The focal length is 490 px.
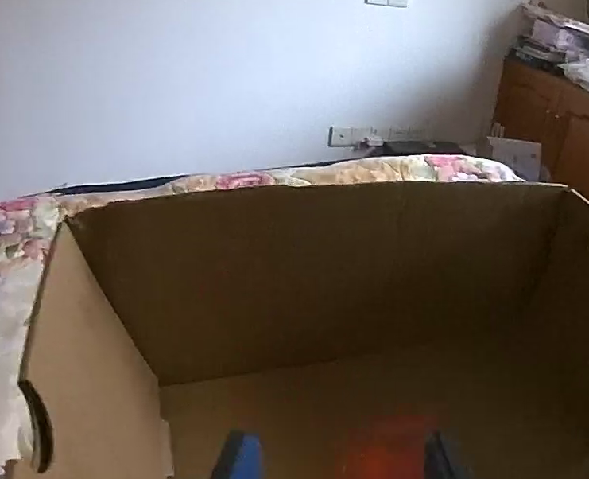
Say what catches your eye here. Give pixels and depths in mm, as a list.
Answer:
- open cardboard box (348, 286): 283 mm

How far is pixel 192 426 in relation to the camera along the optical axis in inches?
10.33

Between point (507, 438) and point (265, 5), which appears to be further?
point (265, 5)

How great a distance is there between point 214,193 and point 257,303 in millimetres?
71

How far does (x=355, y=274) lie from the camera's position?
0.280 m

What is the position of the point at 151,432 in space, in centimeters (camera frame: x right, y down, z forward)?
(-7.9, 10.0, 23.8)

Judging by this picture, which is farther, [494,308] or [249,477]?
[494,308]

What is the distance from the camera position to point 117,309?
25.3cm

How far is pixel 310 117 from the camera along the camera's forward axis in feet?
6.261

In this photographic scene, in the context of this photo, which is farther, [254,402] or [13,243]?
[13,243]

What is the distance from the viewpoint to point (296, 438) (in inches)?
10.18

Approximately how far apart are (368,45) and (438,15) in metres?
0.321

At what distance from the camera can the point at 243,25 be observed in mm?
1655

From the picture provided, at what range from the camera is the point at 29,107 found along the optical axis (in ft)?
5.212

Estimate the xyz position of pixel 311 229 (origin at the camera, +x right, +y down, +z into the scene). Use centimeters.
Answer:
(0.9, -0.5, 25.9)

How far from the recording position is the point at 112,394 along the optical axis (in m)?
0.206

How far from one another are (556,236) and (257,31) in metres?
1.611

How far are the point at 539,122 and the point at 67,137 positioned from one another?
1.833 m
